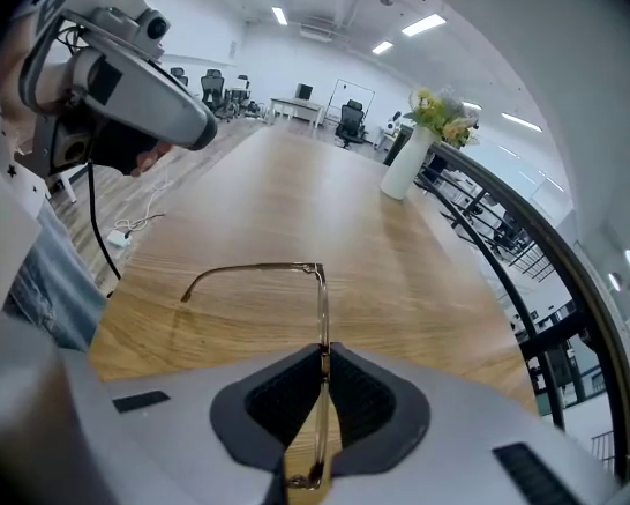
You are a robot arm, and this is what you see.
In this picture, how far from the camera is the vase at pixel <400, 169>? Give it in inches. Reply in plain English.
Along the camera's viewing axis, the vase at pixel <400, 169> is 19.0 inches out.
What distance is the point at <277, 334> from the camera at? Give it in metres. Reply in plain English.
From the lens, the point at <277, 334> is about 0.174 metres away.
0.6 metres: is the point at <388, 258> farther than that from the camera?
nope
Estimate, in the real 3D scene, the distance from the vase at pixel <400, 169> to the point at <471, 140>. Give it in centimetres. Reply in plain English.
The 3D distance between the vase at pixel <400, 169> and the point at <471, 140> comes to 22.7 centimetres.
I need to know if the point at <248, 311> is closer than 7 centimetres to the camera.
nope
